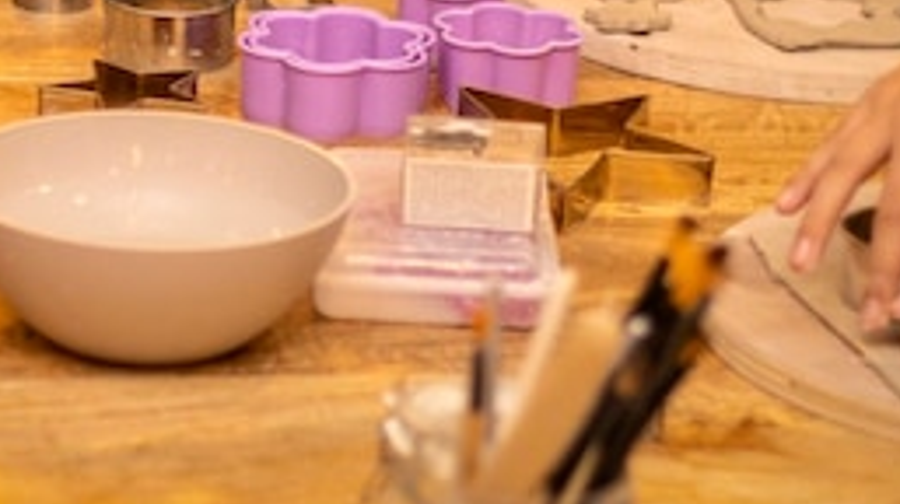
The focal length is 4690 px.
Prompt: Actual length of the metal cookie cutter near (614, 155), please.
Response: I'd put the metal cookie cutter near (614, 155) at 12 cm.

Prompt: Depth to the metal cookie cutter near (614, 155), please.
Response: 212 cm.

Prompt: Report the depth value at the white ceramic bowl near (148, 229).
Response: Around 201 cm.

